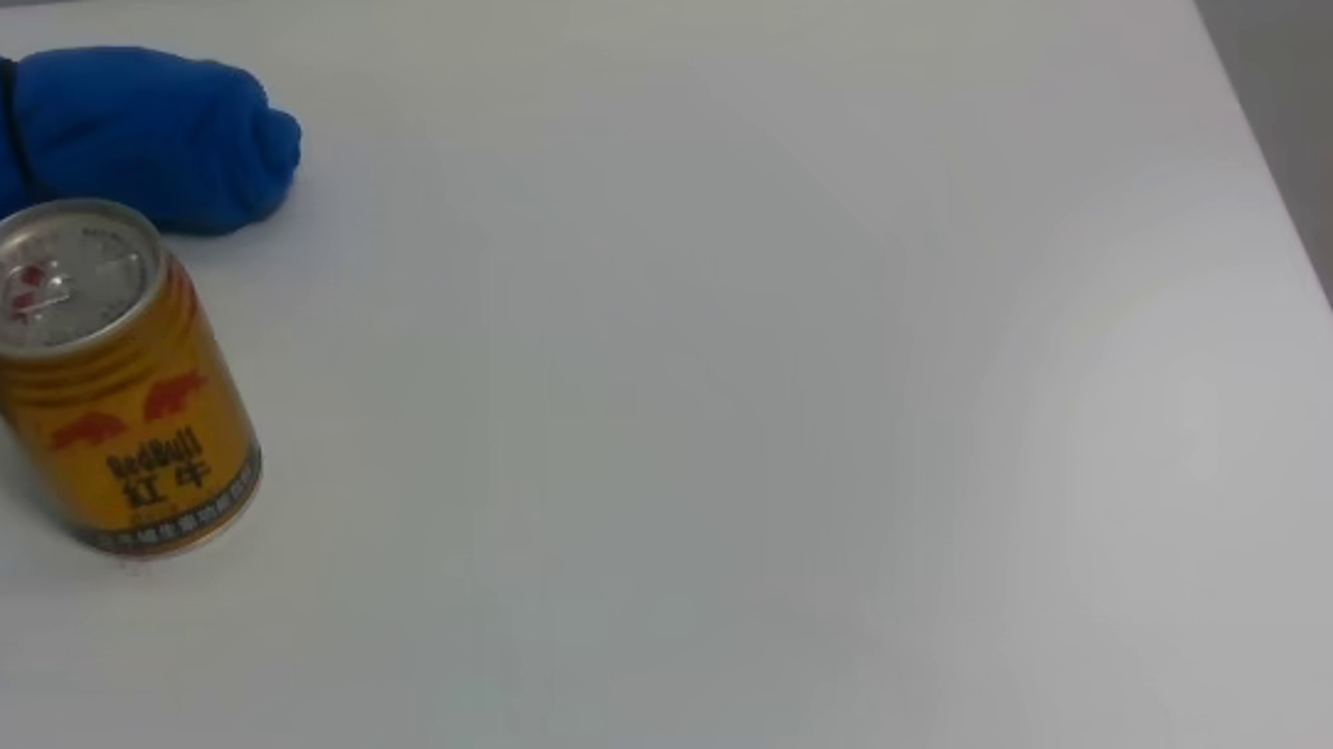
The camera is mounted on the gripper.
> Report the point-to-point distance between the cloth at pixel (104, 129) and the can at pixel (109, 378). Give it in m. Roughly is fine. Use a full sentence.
The segment joining the cloth and the can has a length of 0.14 m.
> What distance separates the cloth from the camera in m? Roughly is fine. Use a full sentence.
The z-distance from the camera to the cloth is 0.51 m.
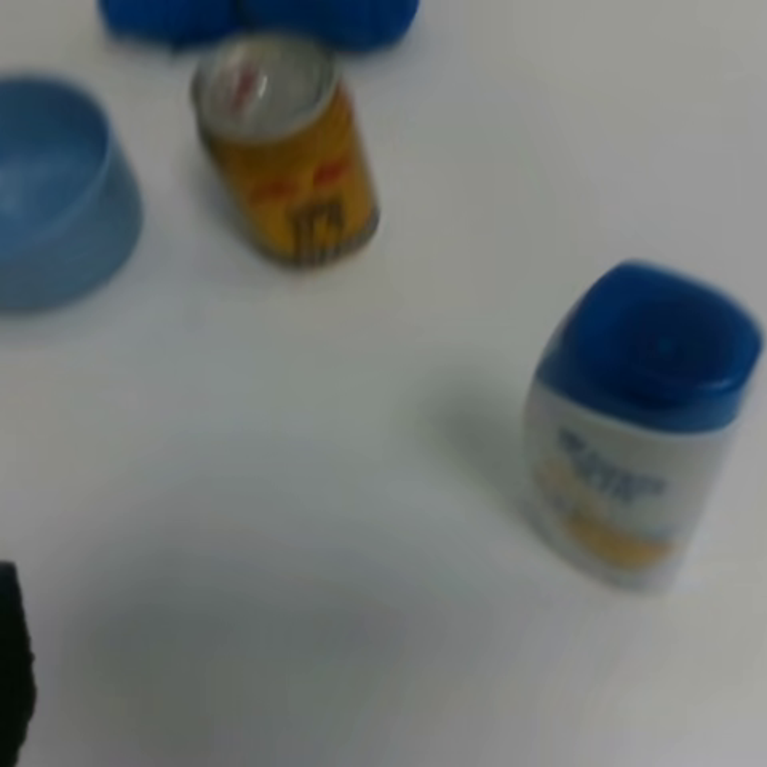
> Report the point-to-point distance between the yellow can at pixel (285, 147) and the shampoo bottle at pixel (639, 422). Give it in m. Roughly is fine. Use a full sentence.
The segment joining the yellow can and the shampoo bottle has a length of 0.21 m.
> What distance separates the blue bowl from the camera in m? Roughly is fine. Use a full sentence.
The z-distance from the camera to the blue bowl is 0.49 m.
